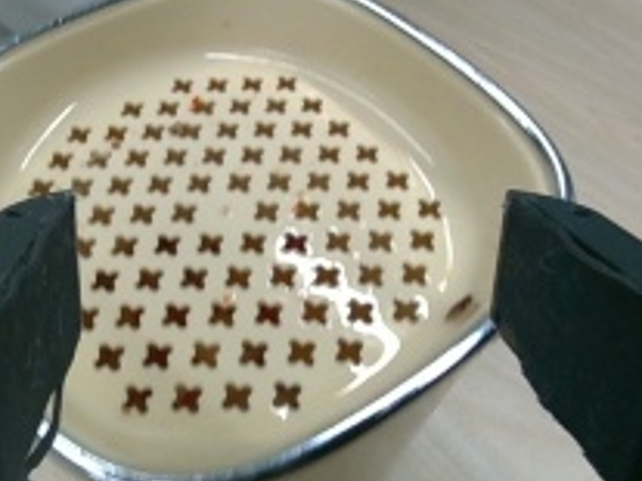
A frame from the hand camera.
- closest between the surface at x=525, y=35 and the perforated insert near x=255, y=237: The perforated insert near x=255, y=237
